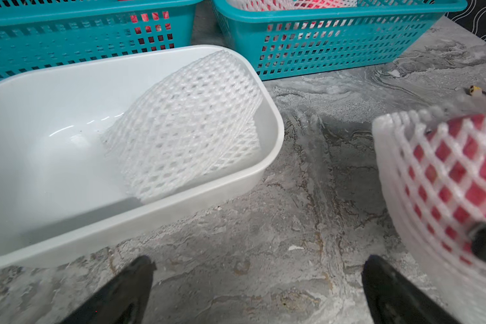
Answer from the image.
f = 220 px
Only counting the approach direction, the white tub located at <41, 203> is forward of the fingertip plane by 9.1 cm.
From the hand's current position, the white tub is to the left.
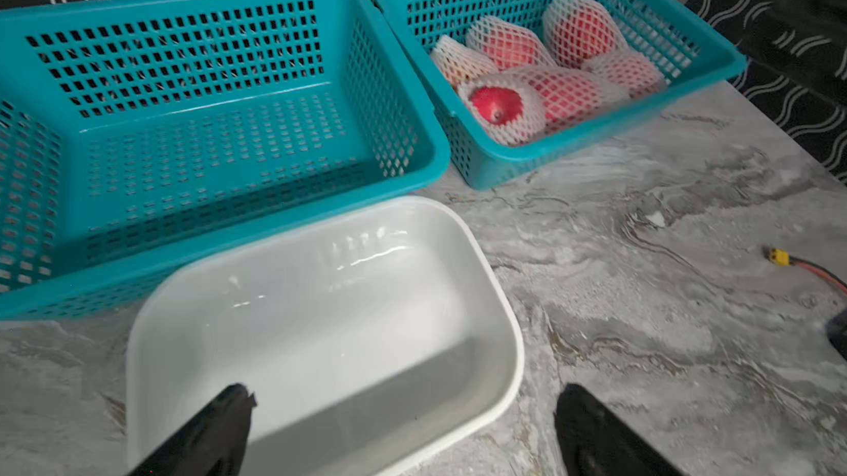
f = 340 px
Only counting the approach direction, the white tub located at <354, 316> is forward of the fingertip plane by 16.6 cm.
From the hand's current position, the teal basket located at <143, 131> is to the left.
